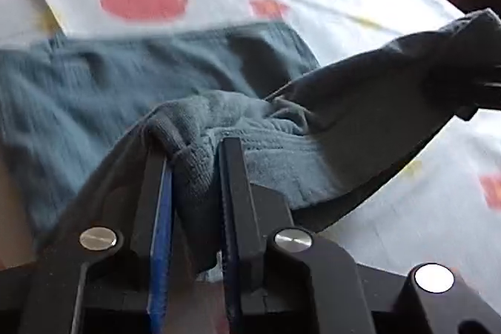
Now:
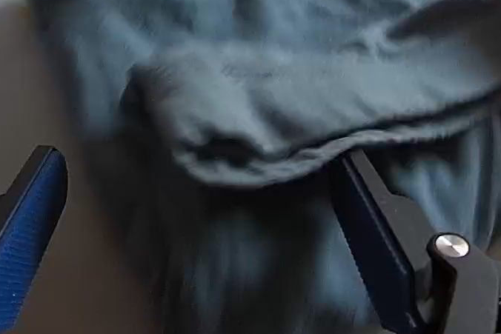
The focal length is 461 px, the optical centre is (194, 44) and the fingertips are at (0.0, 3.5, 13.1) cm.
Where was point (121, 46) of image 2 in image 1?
[23, 93]
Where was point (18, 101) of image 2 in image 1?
out of view
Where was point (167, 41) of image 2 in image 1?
[49, 91]
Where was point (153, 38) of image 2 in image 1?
[41, 89]
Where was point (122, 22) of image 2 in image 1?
[23, 79]
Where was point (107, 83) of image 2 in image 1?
[11, 113]
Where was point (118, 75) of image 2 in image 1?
[17, 108]
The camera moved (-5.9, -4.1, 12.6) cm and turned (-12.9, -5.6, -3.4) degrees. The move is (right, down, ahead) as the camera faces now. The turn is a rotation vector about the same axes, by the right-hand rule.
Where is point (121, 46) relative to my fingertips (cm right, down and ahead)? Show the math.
Same point in image 1: (23, 93)
Lens distortion: small
With the camera's turn undone = (23, 93) rotated by (12.9, 5.6, 3.4) degrees = (73, -20)
Parallax in y = -20 - 46 = -66 px
Pixels from centre = -20 - 44 = -64 px
Depth = (focal length · move down - pixels from centre · move ahead) / parallax = (461 · (-4.1) - (-64) · 12.6) / (-66) = (-1890.1 - (-806.4)) / (-66) = -1083.7 / (-66) = 16.4 cm
Right of the camera = (x - centre x) · depth / focal length = (121 - 194) · 16.4 / 461 = -2.6 cm
Down from the camera = (y - centre y) · depth / focal length = (46 - 44) · 16.4 / 461 = 0.1 cm
Offset = (right, down, depth) - fingertips = (-2.6, 0.1, 16.4) - (0.0, 3.5, 13.1) = (-2.6, -3.4, 3.3) cm
Would closing now pinch that exact spot? no
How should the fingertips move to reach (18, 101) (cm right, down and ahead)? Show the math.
Same point in image 1: out of view, so can't triangulate
Depth by eye ≈ 17.7 cm
Right of the camera ≈ -7.2 cm
Down from the camera ≈ 2.3 cm
Offset = (right, down, depth) - fingertips = (-7.2, 2.3, 17.7) - (0.0, 3.5, 13.1) = (-7.2, -1.2, 4.6) cm
Would closing now pinch that exact spot? no
